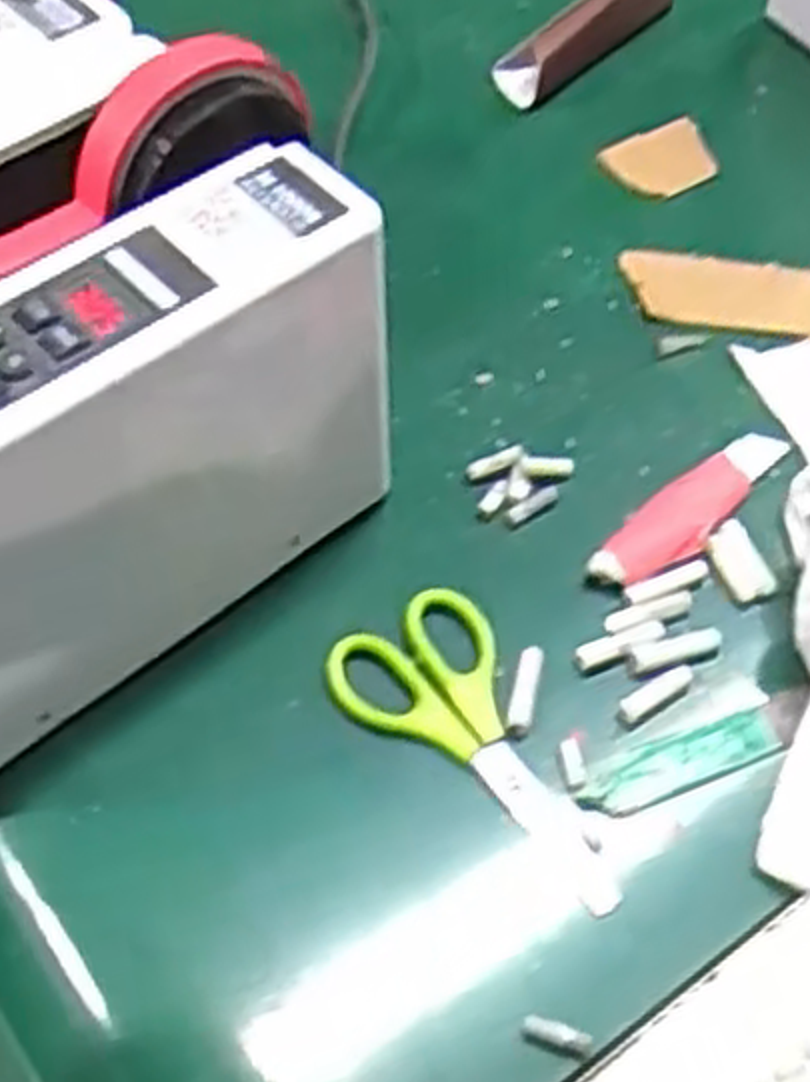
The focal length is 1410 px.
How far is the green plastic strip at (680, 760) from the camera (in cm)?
49.5
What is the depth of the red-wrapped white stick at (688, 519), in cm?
55.5
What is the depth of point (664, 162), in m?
0.678
